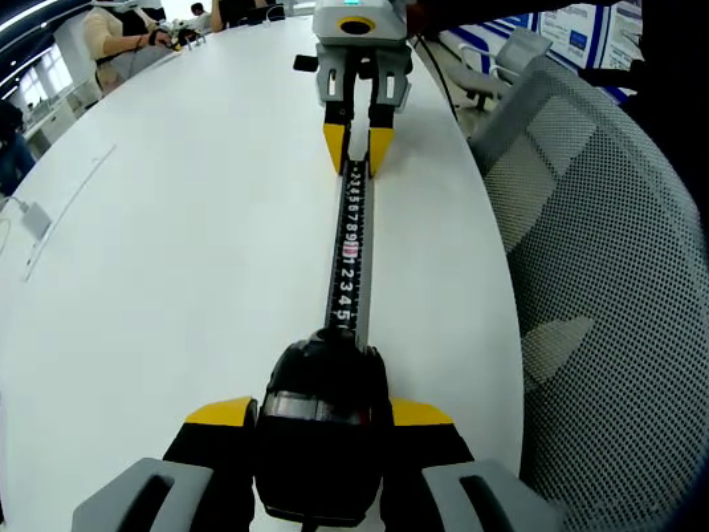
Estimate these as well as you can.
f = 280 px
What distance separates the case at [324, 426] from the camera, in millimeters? Around 71 millimeters.
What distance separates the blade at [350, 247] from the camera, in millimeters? Around 214 millimeters.
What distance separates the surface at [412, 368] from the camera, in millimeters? Around 169 millimeters.
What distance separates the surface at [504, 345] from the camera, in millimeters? Around 176 millimeters.
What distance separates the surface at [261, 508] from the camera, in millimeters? Around 112 millimeters.
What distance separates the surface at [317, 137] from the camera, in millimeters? Around 306 millimeters.
